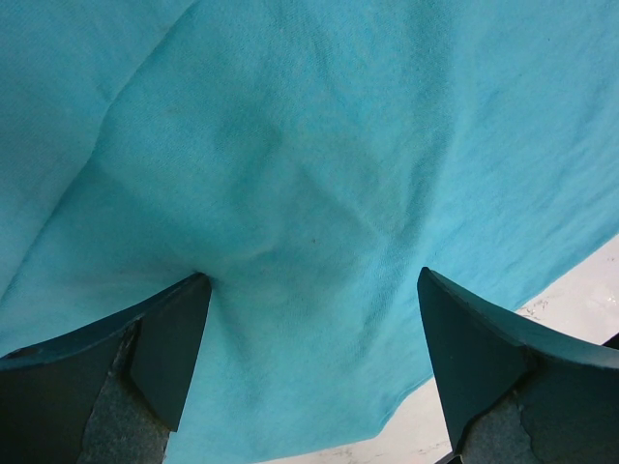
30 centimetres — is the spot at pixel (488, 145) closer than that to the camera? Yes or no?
Yes.
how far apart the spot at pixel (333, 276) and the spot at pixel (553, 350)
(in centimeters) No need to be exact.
10 centimetres.
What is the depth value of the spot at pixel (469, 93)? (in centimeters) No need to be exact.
14 centimetres.
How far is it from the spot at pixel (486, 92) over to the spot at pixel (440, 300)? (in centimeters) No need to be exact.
8 centimetres.
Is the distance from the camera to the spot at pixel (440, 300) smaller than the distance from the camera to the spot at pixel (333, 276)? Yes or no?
Yes.
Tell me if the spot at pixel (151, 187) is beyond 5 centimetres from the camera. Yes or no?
Yes.
